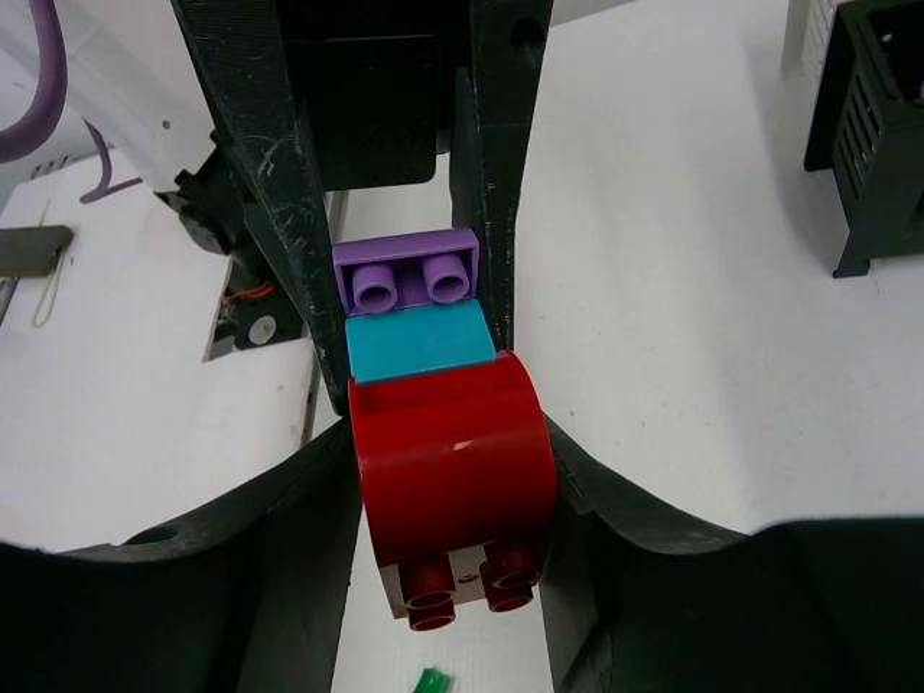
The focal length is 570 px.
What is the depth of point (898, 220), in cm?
33.0
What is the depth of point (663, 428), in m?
0.38
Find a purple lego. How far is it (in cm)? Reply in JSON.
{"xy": [393, 273], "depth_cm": 12.7}
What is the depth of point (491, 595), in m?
0.11
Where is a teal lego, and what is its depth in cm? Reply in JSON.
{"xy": [409, 342], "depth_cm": 12.1}
